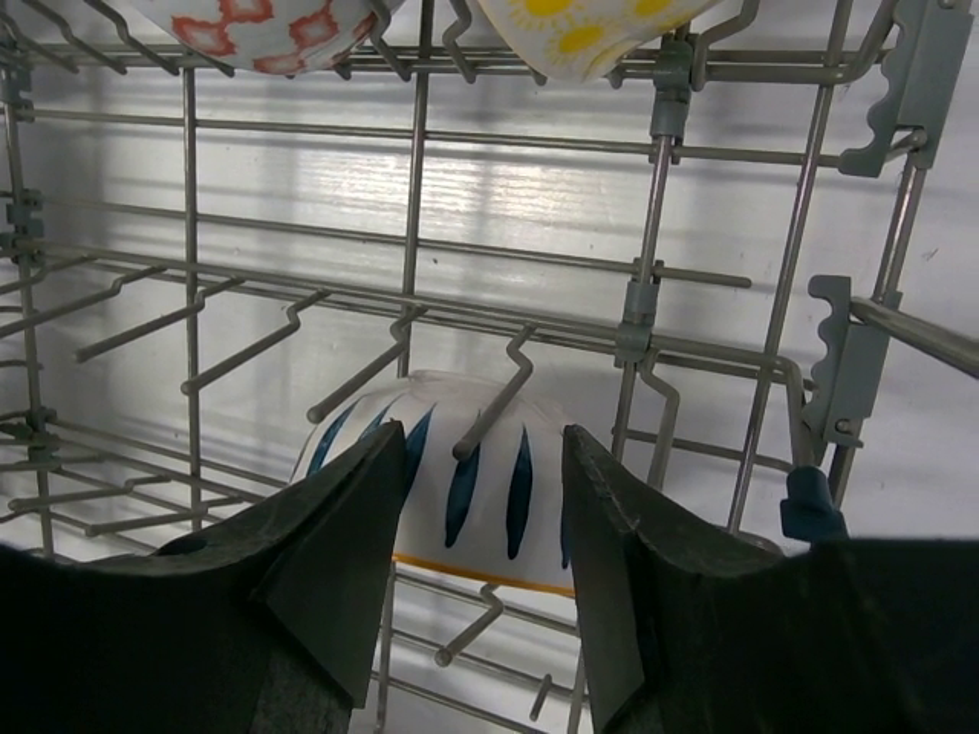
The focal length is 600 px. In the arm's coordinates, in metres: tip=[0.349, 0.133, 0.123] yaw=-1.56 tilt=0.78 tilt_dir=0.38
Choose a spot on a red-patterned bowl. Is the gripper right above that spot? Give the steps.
Red-patterned bowl: pixel (266, 28)
Spot straight below the gripper: (494, 429)
Error right in the image ≈ -0.071 m
Error up in the image ≈ 0.109 m
Image right, in the arm's axes = (cos(yaw), sin(yaw)) = (cos(-1.56), sin(-1.56)) = (0.011, -1.000)
Image up, in the arm's axes = (-sin(yaw), cos(yaw)) = (1.000, 0.011)
Move = error right × image right + error up × image up = -0.071 × (0.011, -1.000) + 0.109 × (1.000, 0.011) = (0.108, 0.072) m
Goal = tip + move = (0.349, 0.133) + (0.108, 0.072) = (0.457, 0.205) m
Length of the move = √(0.108² + 0.072²) = 0.130 m
Lined up (within 0.02 m)? 0.130 ≥ 0.02, so no
